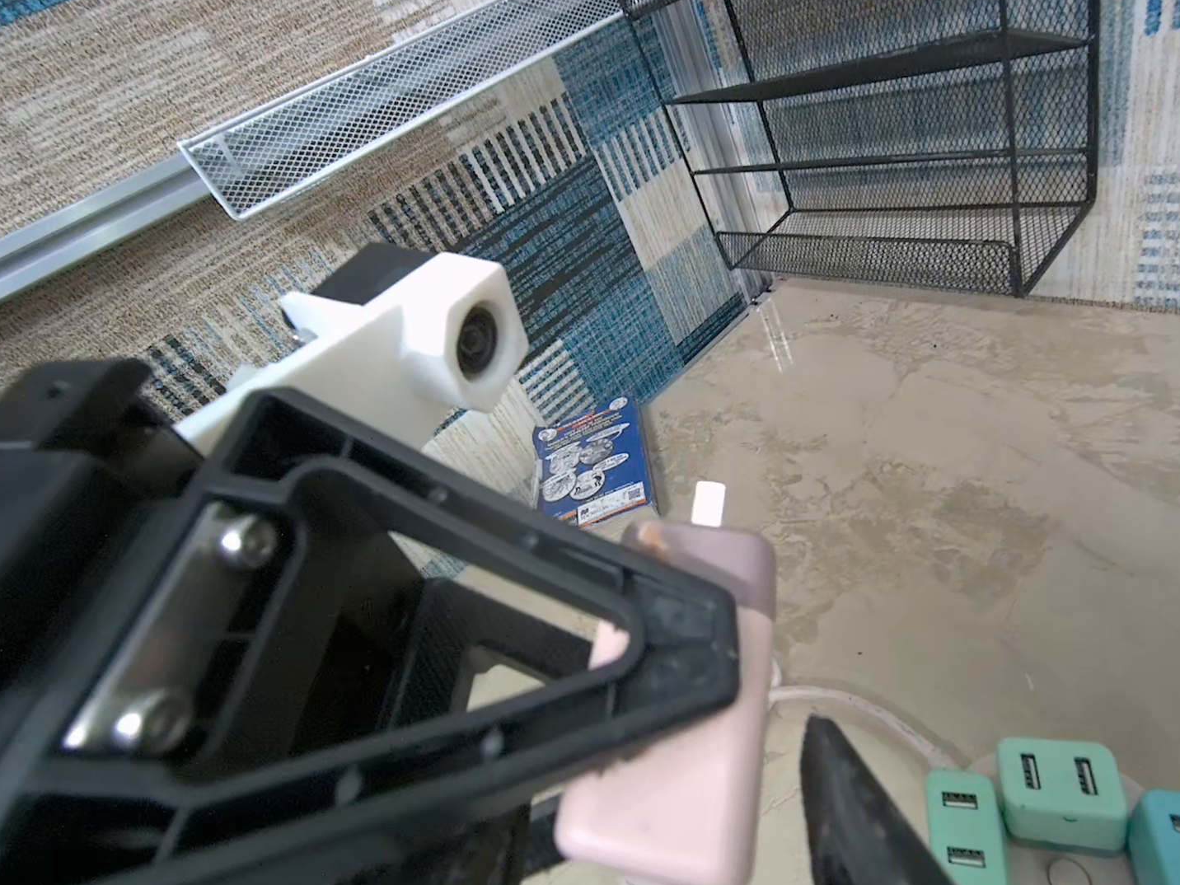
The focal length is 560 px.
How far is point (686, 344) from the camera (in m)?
0.79
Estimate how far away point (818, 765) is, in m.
0.08
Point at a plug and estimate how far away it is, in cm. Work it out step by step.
Location: (1065, 803)
Edges: (1058, 846), (1065, 740)
Size in the image = √((1065 − 1058)² + (846 − 740)²) = 106 px
Real size ≈ 4.0 cm
Depth = focal length × real size ÷ size in the image = 560 × 4.0 ÷ 106 = 21.1 cm
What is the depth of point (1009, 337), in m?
0.50
